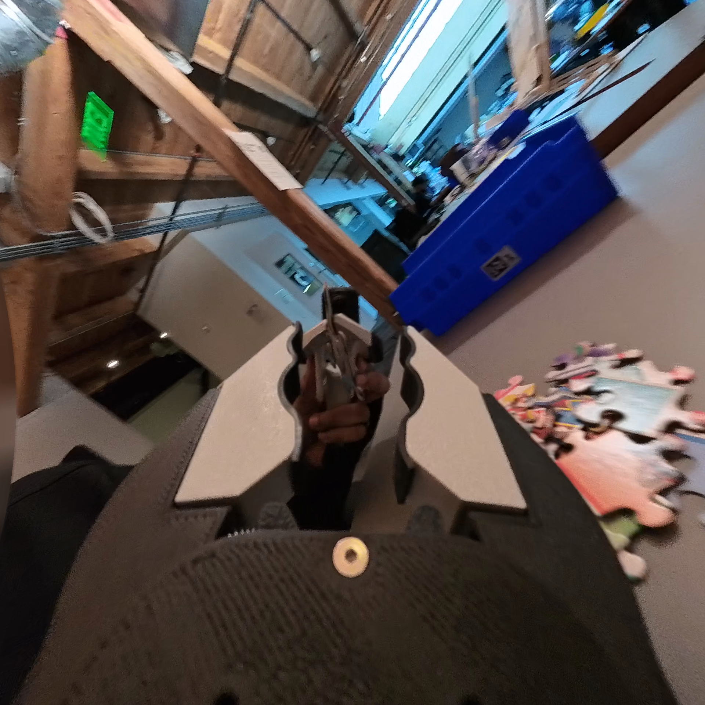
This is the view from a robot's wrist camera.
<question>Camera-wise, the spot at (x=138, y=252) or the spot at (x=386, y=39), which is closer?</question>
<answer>The closer one is the spot at (x=138, y=252).</answer>
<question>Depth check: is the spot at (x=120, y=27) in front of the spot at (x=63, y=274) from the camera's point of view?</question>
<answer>yes</answer>
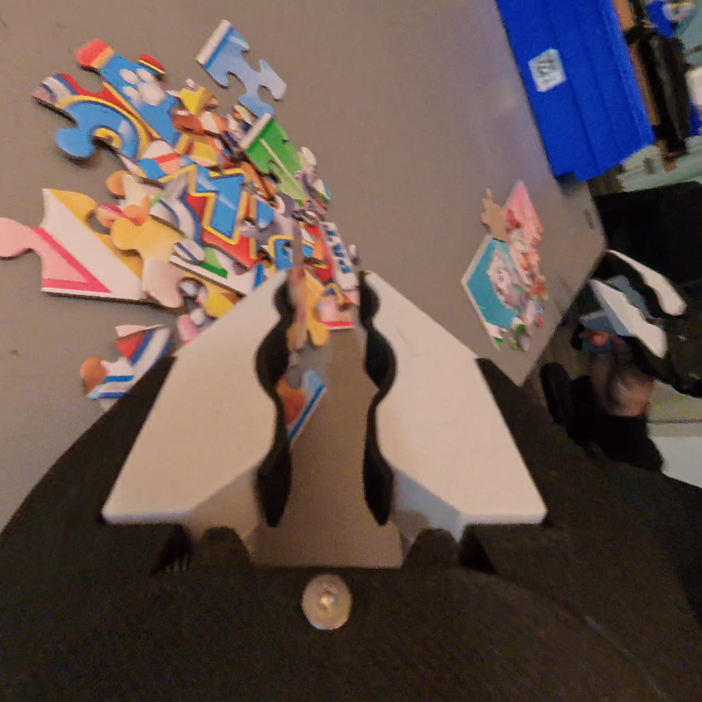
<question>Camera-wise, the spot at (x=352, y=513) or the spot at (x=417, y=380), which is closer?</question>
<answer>The closer one is the spot at (x=417, y=380).</answer>
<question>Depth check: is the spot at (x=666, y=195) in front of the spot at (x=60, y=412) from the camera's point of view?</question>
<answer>no</answer>
